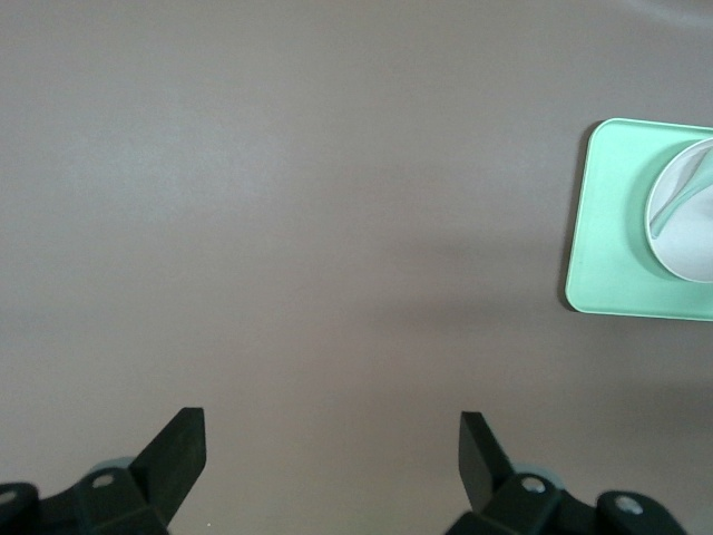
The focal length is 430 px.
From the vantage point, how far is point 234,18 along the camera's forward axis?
0.525 meters

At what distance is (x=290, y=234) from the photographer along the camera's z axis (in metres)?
0.570

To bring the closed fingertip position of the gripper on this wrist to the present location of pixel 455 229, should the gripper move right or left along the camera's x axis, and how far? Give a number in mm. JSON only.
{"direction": "right", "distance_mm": 139}

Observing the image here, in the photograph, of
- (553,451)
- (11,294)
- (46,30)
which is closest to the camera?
(46,30)

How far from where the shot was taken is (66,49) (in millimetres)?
517

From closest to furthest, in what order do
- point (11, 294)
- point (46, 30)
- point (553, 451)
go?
point (46, 30) → point (11, 294) → point (553, 451)

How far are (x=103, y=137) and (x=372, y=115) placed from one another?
34.0 cm

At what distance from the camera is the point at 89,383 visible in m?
0.583

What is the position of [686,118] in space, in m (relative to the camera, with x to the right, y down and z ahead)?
(0.445, -0.209, 0.583)

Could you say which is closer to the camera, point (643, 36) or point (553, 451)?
point (643, 36)

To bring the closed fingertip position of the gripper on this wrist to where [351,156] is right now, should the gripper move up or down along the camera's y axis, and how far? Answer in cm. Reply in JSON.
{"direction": "up", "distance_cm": 21.2}

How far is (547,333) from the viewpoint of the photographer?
2.025 feet

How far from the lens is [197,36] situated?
52.5 centimetres

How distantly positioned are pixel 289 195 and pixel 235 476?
0.407 metres

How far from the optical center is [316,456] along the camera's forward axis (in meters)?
0.621

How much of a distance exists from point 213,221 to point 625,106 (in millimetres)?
570

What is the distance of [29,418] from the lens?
0.584m

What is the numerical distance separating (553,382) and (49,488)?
733 mm

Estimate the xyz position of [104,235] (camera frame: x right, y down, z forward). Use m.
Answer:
(-0.330, -0.047, 0.554)

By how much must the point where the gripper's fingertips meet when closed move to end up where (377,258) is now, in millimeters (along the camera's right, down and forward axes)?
(33, -81, 419)

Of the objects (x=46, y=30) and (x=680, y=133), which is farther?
(x=680, y=133)

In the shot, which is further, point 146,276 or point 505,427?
point 505,427

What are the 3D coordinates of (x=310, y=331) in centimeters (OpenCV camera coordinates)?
(-6.8, 8.1, 59.2)

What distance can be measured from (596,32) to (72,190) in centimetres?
70.4

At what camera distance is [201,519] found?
625 mm

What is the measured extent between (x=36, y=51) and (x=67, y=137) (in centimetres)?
10.2

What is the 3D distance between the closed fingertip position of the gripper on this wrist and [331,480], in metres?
0.525
